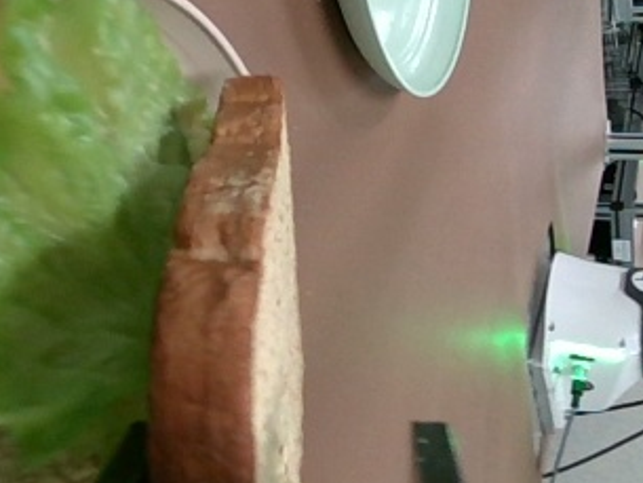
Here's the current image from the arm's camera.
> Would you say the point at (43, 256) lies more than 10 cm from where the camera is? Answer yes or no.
Yes.
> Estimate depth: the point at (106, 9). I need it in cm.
19.6
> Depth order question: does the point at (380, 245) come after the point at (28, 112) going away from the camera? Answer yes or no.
Yes.
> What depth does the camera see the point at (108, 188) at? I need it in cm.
19.0
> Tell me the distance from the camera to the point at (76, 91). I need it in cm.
18.8
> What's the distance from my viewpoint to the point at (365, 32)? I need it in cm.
38.3
